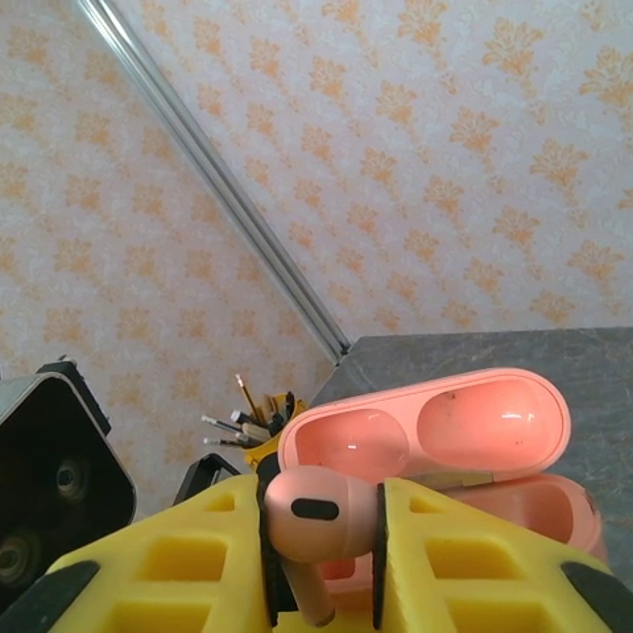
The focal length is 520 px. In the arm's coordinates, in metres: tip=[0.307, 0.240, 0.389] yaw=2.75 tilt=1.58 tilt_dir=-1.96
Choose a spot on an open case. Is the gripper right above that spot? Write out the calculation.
Open case: pixel (430, 435)
Spot straight below the gripper: (330, 506)
Error right in the picture ≈ 0.019 m
Error up in the picture ≈ 0.019 m
Picture right, in the arm's axes = (cos(yaw), sin(yaw)) = (cos(2.75), sin(2.75)) = (-0.924, 0.382)
Picture up, in the arm's axes = (-sin(yaw), cos(yaw)) = (-0.382, -0.924)
Move = error right × picture right + error up × picture up = 0.019 × (-0.924, 0.382) + 0.019 × (-0.382, -0.924) = (-0.025, -0.010) m
Target = tip + move = (0.307, 0.240) + (-0.025, -0.010) = (0.282, 0.230) m
Length of the move = √((-0.025)² + (-0.010)²) = 0.027 m
Lined up (within 0.02 m)? 0.027 ≥ 0.02, so no
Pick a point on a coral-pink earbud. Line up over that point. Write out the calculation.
Coral-pink earbud: pixel (323, 516)
Spot straight below the gripper: (330, 506)
Error right in the picture ≈ 0.004 m
Error up in the picture ≈ -0.010 m
Picture right, in the arm's axes = (cos(yaw), sin(yaw)) = (cos(2.75), sin(2.75)) = (-0.924, 0.382)
Picture up, in the arm's axes = (-sin(yaw), cos(yaw)) = (-0.382, -0.924)
Move = error right × picture right + error up × picture up = 0.004 × (-0.924, 0.382) + (-0.010) × (-0.382, -0.924) = (0.000, 0.011) m
Target = tip + move = (0.307, 0.240) + (0.000, 0.011) = (0.307, 0.251) m
Length of the move = √(0.000² + 0.011²) = 0.011 m
Lined up before the move (within 0.02 m)? 0.011 < 0.02, so yes
